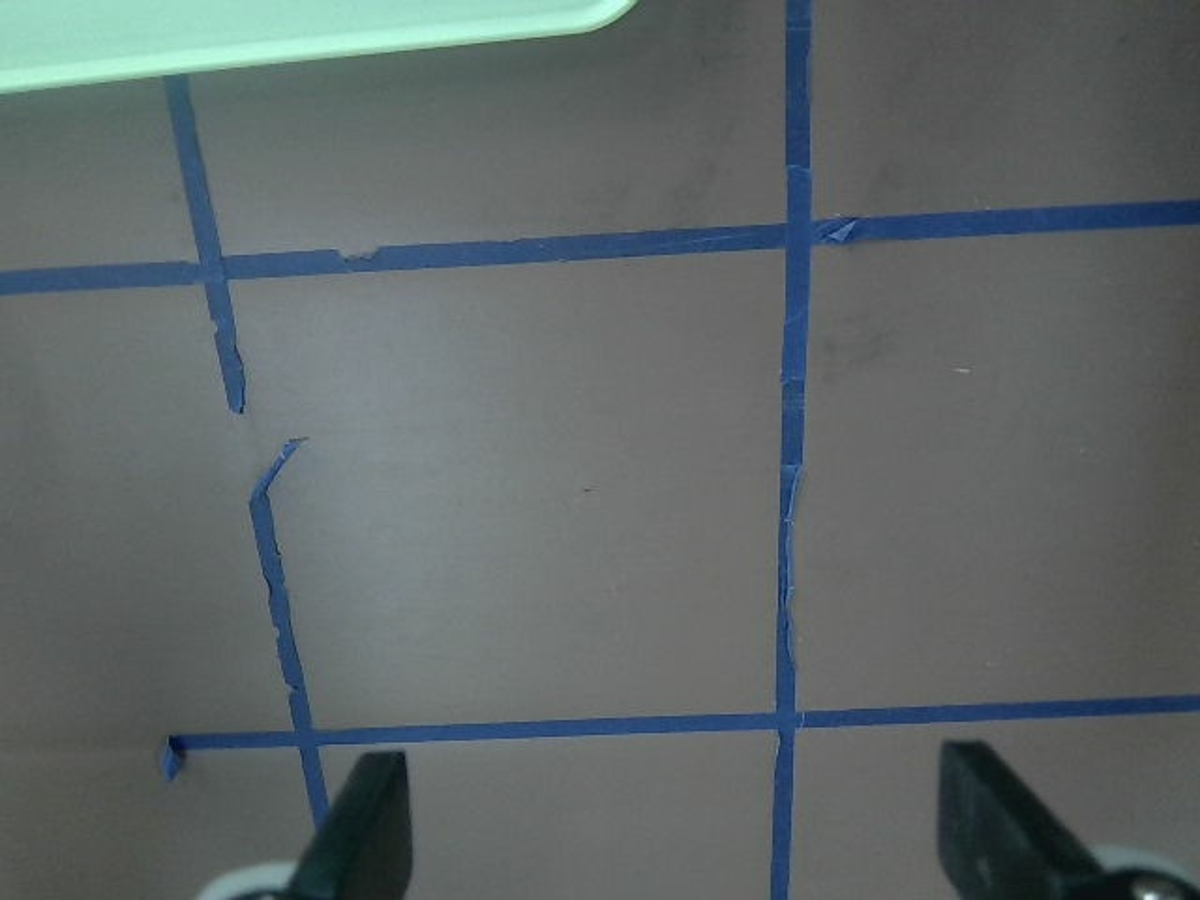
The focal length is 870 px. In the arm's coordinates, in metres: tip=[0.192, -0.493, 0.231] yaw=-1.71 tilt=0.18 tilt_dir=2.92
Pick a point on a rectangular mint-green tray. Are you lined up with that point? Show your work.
Rectangular mint-green tray: pixel (57, 42)
Going straight down, the gripper lands at: (641, 436)
Gap right in the image ≈ -0.223 m
Gap up in the image ≈ 0.165 m
Image right, in the arm's axes = (cos(yaw), sin(yaw)) = (cos(-1.71), sin(-1.71)) = (-0.139, -0.990)
Image up, in the arm's axes = (-sin(yaw), cos(yaw)) = (0.990, -0.139)
Move = gap right * image right + gap up * image up = -0.223 * (-0.139, -0.990) + 0.165 * (0.990, -0.139) = (0.194, 0.198) m
Target = tip + move = (0.192, -0.493) + (0.194, 0.198) = (0.386, -0.295) m
Length of the move = sqrt(0.194^2 + 0.198^2) = 0.277 m
Lined up (within 0.02 m)? 0.277 >= 0.02, so no
